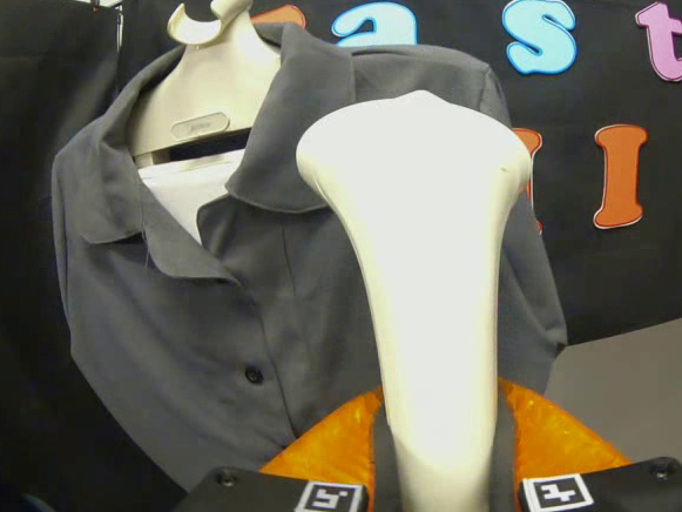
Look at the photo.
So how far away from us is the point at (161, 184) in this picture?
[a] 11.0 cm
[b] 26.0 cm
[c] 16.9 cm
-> b
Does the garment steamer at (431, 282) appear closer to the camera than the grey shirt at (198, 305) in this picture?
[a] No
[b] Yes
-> b
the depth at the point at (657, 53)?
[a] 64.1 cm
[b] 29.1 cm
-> a
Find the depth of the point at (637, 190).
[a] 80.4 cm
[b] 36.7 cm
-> a
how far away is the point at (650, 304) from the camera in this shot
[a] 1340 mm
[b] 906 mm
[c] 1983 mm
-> b
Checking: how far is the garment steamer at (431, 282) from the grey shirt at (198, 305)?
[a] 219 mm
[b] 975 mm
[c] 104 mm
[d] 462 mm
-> a
